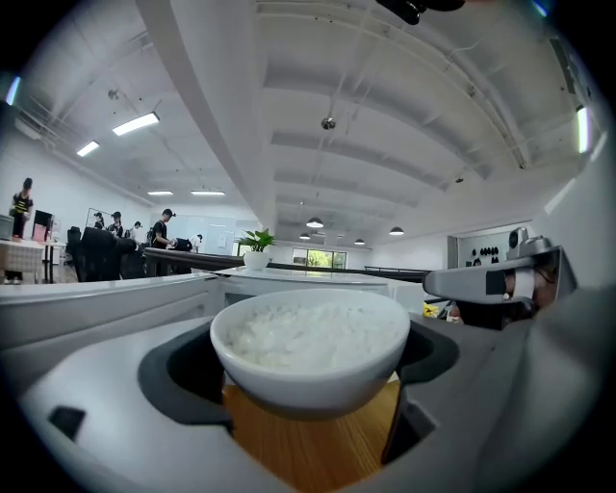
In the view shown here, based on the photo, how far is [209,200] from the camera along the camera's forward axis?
14.163 ft

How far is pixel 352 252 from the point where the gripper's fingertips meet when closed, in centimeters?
625.3

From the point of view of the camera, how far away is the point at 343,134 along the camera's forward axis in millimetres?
2533

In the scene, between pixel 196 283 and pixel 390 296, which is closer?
pixel 196 283

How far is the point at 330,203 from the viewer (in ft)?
17.24

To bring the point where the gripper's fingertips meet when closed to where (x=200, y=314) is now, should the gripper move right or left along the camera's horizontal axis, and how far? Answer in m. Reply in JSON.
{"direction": "left", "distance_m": 0.160}

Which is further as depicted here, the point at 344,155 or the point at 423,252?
the point at 423,252

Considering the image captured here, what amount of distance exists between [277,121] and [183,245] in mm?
2827

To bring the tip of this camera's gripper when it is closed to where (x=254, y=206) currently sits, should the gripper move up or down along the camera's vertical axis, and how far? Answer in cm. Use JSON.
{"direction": "up", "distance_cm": 92.0}

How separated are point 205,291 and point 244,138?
226.1 cm

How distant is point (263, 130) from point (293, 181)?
196.5 cm

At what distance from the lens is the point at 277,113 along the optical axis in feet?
6.93

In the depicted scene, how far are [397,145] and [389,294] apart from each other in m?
3.75

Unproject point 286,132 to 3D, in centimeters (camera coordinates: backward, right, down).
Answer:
(-263.6, -47.4, -247.5)

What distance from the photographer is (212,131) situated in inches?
40.04

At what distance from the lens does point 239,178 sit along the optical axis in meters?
1.94

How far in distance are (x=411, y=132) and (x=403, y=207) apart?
11.265ft

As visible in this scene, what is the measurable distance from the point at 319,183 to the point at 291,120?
6.869 feet

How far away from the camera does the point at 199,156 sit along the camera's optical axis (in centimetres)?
280.3

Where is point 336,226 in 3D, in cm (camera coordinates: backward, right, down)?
(-613.6, 120.4, -87.4)

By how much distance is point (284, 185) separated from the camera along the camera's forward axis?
434.9 centimetres

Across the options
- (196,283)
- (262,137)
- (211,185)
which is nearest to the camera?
(196,283)

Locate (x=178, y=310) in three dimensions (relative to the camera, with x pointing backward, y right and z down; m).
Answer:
(-0.122, -0.145, 0.071)

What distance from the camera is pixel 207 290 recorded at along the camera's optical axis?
0.18 m

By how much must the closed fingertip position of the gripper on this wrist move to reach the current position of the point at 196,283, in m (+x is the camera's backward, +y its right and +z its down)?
(-0.049, -0.153, -0.006)

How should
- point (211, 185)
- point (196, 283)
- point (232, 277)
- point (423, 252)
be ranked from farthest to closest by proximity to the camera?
point (423, 252), point (211, 185), point (232, 277), point (196, 283)

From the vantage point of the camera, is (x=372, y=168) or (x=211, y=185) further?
(x=211, y=185)
